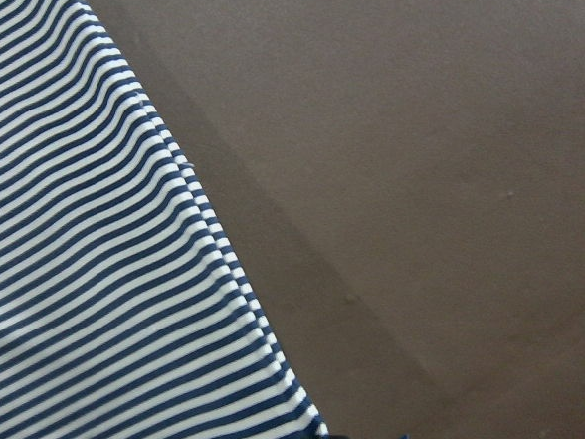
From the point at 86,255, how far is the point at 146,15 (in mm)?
109

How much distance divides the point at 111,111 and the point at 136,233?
0.168 ft

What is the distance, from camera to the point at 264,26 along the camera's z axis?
7.82 inches

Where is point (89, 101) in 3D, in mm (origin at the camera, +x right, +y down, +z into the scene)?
(-84, -49, 188)

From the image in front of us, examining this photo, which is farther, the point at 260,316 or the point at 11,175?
the point at 11,175

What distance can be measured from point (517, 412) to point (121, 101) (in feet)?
0.64

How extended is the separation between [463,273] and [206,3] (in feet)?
0.52

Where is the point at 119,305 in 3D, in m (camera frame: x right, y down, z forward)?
(-0.065, 0.032, 0.172)

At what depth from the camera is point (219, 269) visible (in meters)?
0.17

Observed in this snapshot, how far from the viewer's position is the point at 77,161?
186mm

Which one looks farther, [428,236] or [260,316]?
[428,236]

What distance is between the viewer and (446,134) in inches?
7.42

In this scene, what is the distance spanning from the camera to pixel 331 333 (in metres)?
0.18

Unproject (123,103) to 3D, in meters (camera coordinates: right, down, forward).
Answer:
(-0.067, -0.047, 0.183)

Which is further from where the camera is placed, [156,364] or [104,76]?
[104,76]

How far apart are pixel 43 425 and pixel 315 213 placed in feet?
0.42

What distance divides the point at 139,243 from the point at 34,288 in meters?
0.05

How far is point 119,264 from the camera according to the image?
0.575ft

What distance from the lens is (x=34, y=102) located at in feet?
0.63

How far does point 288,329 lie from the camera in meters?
0.18

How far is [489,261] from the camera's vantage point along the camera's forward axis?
182 millimetres
